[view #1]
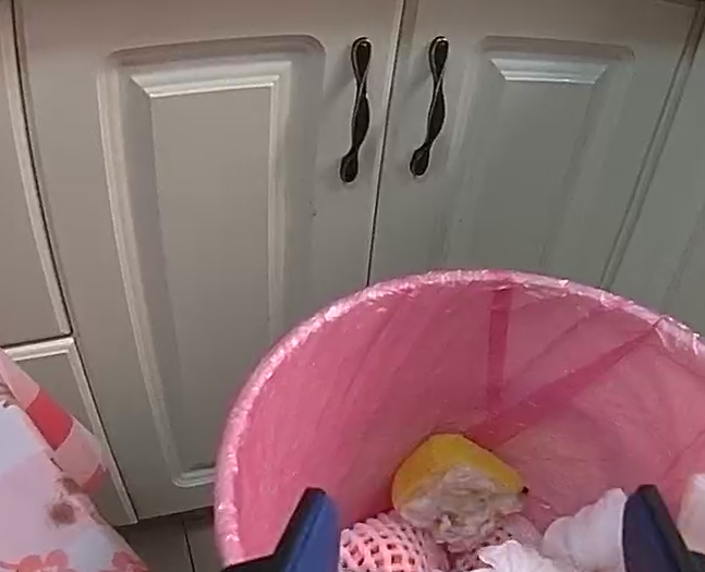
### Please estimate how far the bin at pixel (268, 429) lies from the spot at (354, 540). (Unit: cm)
11.7 cm

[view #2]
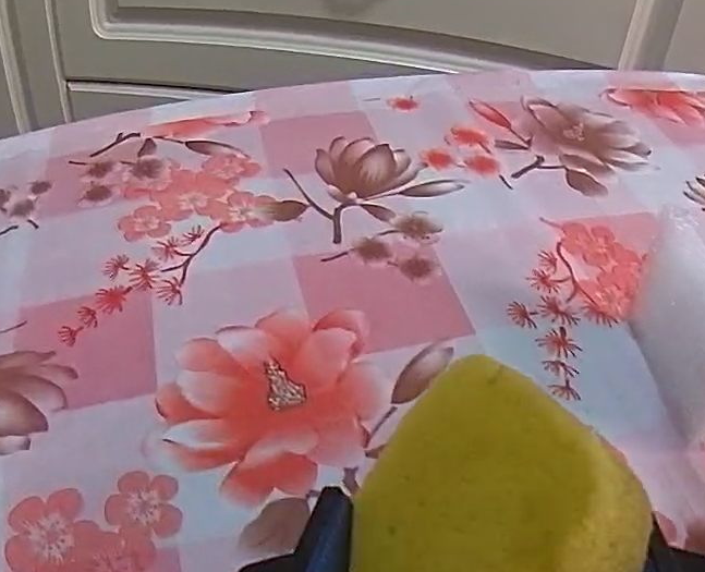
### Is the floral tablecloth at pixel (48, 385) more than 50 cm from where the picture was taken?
No

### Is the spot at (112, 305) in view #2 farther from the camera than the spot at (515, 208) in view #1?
No

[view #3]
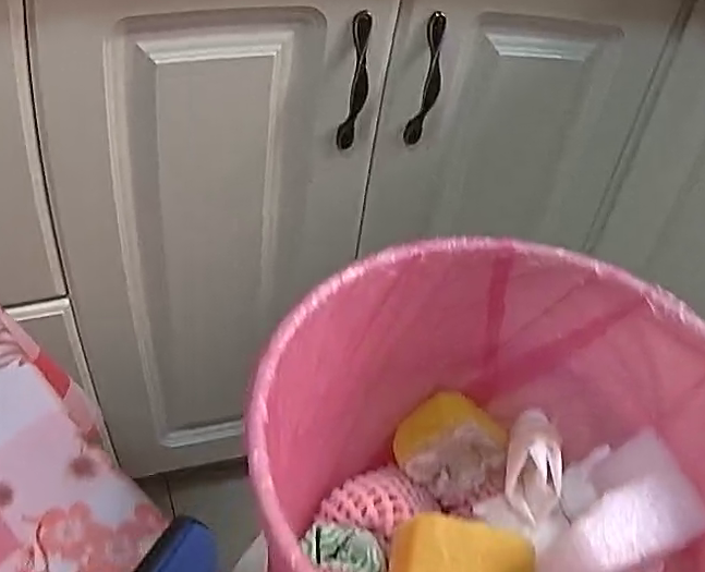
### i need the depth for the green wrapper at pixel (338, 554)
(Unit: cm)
33.4 cm

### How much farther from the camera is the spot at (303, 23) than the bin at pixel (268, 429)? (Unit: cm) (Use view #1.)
21.9 cm

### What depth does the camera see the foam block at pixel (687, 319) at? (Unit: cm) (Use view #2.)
20.1 cm

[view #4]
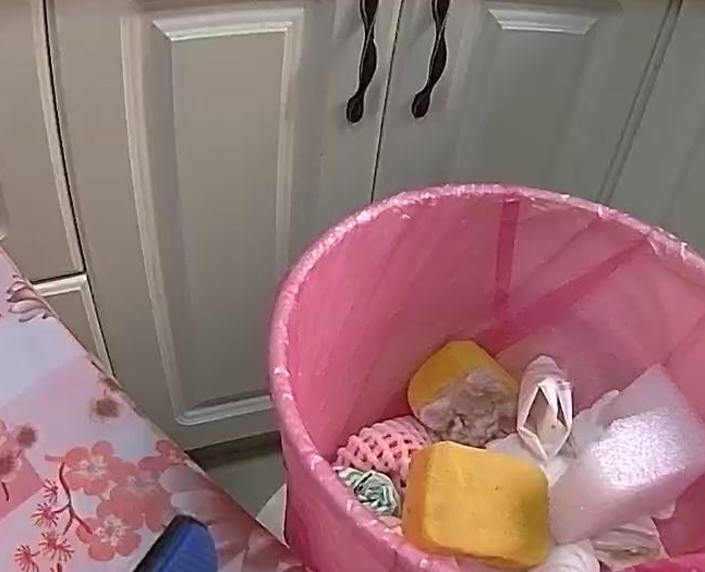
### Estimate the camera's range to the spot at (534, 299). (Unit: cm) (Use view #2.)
25.7 cm

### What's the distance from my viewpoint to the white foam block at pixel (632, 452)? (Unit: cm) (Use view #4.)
28.1 cm

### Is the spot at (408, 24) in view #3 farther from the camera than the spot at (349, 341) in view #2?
Yes

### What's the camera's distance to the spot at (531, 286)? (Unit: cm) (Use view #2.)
26.2 cm

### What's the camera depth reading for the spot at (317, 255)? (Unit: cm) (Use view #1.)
63.8 cm

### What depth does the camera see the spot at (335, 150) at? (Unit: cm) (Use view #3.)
60.4 cm

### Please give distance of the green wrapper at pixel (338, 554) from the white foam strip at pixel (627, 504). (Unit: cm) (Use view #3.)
15.1 cm

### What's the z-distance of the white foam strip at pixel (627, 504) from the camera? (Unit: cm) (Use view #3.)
27.7 cm

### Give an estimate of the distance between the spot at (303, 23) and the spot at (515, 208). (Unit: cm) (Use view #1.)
30.1 cm

